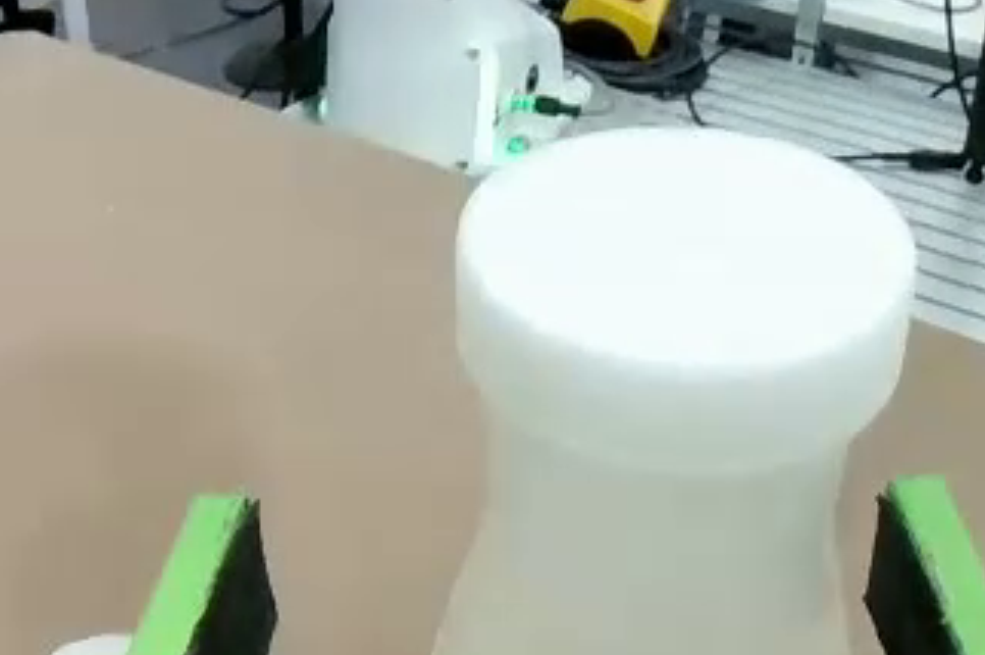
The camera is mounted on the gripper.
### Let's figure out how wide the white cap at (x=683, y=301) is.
47 mm

